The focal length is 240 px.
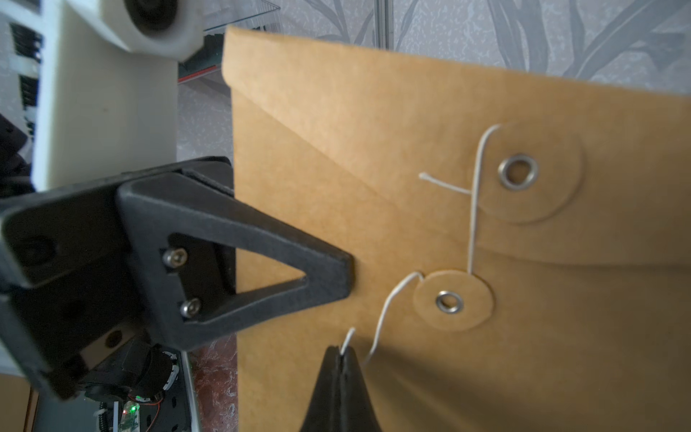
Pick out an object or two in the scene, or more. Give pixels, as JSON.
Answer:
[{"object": "string", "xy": [472, 224]}]

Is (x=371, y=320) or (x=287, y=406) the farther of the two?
(x=287, y=406)

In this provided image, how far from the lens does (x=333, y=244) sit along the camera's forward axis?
0.281 ft

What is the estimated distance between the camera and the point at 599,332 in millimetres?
68

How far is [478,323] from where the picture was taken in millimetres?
78

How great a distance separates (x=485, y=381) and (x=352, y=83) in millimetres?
101

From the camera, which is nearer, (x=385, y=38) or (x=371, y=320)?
(x=371, y=320)

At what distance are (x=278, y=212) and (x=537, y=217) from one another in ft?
0.250

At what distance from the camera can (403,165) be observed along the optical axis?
67mm

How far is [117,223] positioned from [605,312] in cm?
15.0

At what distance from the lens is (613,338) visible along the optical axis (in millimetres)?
67

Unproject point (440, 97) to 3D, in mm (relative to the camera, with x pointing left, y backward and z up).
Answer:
(-26, -60, 28)

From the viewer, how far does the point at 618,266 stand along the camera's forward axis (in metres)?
0.061

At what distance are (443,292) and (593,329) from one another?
4.0cm

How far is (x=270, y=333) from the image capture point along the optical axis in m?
0.113

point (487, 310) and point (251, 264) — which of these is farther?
point (251, 264)

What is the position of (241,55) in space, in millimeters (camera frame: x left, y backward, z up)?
(28, -70, 44)

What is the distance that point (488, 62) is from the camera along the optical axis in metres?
0.481
